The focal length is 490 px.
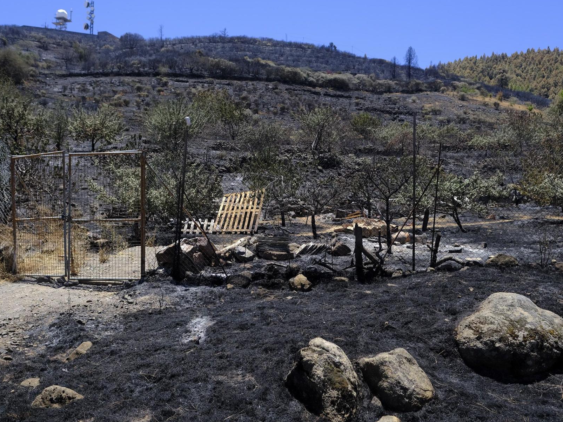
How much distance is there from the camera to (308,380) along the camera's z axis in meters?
3.96

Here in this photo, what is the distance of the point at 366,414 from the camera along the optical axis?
3886 mm

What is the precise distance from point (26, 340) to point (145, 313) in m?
1.36

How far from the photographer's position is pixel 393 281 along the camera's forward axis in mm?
6929

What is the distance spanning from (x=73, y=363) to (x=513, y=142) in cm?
3048

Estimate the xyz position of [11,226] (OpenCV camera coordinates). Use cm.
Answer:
(-605, 34, 1090)

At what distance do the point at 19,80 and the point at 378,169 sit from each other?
3800 centimetres

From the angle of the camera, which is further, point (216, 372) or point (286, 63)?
point (286, 63)

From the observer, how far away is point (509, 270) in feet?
22.1

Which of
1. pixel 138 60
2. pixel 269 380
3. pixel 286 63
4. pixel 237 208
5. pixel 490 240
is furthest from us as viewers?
pixel 286 63

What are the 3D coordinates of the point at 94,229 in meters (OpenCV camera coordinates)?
(-4.60, 0.45, 11.99)

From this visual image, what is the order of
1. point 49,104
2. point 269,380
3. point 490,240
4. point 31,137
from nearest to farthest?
point 269,380, point 490,240, point 31,137, point 49,104

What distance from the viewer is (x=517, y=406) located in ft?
12.7

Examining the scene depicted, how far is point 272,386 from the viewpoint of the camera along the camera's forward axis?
4.17m

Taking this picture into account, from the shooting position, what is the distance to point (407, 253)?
30.5 ft

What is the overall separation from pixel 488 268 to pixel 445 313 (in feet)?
6.83

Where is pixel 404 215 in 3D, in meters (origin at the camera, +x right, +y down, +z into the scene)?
(3.53, 0.11, 13.95)

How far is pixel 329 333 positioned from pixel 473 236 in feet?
25.0

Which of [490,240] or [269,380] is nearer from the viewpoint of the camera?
[269,380]

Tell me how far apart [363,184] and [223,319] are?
29.8ft

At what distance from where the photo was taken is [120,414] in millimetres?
3908

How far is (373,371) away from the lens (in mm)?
4141

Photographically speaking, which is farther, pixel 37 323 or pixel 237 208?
pixel 237 208
